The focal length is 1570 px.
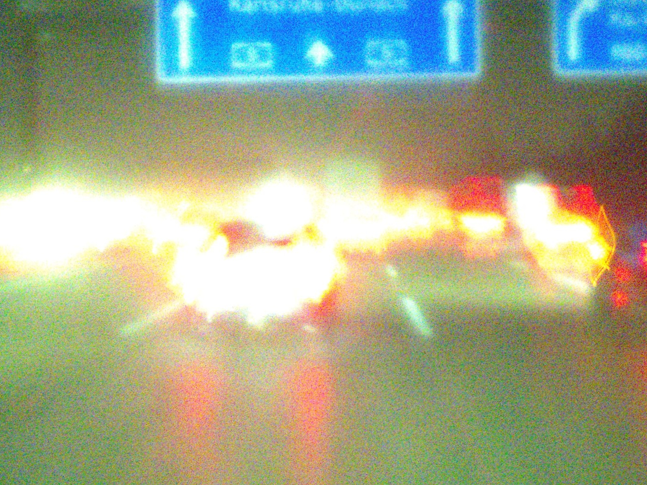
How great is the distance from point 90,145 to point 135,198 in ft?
6.30

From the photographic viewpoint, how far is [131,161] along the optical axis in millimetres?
43978

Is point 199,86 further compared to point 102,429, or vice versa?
point 199,86

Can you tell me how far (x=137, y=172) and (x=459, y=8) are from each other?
10069mm

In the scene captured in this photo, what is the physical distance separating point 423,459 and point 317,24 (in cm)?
3476

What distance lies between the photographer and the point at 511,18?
4352 centimetres

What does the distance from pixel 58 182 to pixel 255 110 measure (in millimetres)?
5857

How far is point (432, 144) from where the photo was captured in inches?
1728

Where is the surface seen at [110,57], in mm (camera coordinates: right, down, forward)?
(-5902, -5083, 43638)

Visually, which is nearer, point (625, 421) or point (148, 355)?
point (625, 421)

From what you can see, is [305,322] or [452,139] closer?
[305,322]

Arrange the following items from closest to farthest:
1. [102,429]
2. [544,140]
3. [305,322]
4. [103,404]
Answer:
[102,429] → [103,404] → [305,322] → [544,140]

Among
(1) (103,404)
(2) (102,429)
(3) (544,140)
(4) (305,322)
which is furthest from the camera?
(3) (544,140)

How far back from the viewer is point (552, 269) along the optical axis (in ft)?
145

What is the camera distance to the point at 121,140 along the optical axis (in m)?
43.9

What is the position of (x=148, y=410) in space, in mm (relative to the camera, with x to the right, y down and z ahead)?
(-1341, 1276, 12055)

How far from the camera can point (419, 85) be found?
4365 centimetres

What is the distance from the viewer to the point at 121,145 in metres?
43.9

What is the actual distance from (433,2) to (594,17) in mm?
4480

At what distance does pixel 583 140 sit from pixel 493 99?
2.79m

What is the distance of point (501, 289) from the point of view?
145 ft

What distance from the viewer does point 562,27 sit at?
43.5 meters

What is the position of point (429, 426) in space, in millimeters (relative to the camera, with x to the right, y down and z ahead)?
(767, 1318, 11326)
